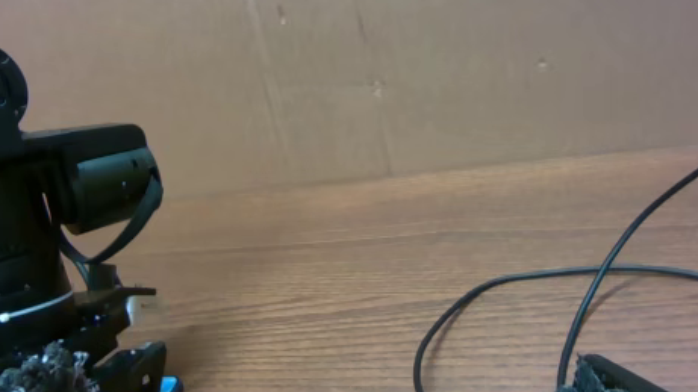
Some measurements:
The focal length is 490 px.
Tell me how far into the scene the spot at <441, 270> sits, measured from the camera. 44.6 cm
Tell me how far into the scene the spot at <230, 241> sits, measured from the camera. 60.4 cm
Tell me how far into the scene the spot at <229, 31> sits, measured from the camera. 64.1 cm
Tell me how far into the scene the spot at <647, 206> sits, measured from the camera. 46.1 cm
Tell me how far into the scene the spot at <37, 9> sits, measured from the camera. 70.6 cm
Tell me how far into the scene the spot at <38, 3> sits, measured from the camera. 70.2 cm
